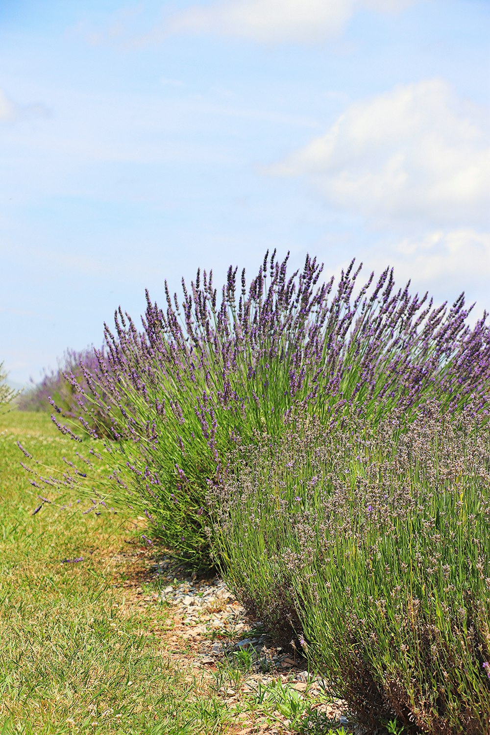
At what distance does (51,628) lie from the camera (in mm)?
4023

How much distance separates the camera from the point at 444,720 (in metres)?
2.51

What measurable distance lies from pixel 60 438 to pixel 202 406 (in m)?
7.51

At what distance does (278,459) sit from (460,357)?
96.4 inches

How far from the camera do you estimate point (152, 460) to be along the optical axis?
5355 mm

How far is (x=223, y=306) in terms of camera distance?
5270mm

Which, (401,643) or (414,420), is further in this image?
(414,420)

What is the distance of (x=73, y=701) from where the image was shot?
304 centimetres

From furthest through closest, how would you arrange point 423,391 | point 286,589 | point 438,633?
point 423,391
point 286,589
point 438,633

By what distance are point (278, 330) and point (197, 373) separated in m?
0.74

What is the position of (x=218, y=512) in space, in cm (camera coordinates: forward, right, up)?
(445, -19, -101)

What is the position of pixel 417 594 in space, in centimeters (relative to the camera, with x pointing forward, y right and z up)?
(271, 73, -96)

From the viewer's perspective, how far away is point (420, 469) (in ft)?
11.0

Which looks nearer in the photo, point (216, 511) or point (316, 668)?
point (316, 668)

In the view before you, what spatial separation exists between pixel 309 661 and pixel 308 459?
4.32 ft

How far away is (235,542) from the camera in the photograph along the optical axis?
13.0 feet

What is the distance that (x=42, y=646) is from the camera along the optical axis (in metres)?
3.71

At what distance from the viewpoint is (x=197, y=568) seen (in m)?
5.17

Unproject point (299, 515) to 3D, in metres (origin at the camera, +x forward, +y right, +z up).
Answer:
(3.49, 0.30, -0.81)

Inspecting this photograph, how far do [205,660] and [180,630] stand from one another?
55 cm

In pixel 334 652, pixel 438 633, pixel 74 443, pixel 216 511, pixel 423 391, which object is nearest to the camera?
pixel 438 633

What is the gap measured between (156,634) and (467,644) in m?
2.54

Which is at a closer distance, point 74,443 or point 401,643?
point 401,643
